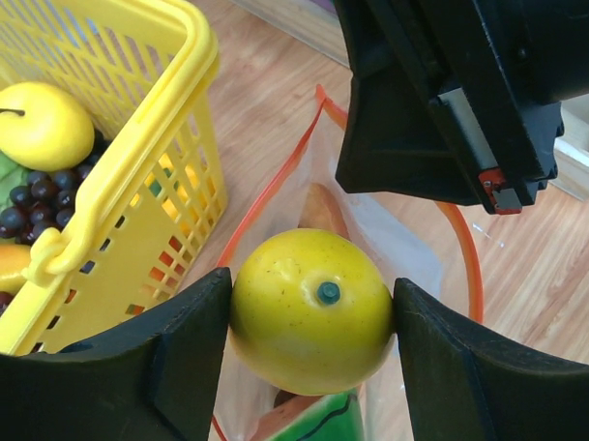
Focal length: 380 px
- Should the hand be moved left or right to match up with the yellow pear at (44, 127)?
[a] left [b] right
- [a] left
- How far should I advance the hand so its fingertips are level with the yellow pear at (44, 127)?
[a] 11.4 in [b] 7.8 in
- [b] 7.8 in
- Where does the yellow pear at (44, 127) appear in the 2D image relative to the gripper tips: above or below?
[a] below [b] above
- [b] above
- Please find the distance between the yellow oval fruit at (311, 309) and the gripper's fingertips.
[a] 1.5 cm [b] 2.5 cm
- [b] 2.5 cm
